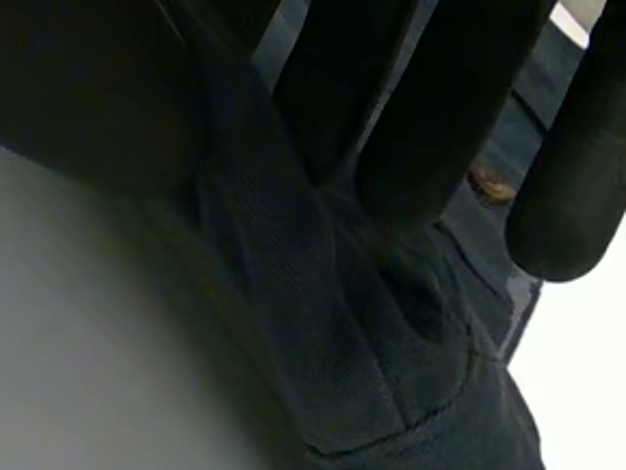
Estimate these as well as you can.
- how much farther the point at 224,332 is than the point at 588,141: 6.6 centimetres
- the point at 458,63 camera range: 12.6 centimetres
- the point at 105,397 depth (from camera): 15.6 centimetres
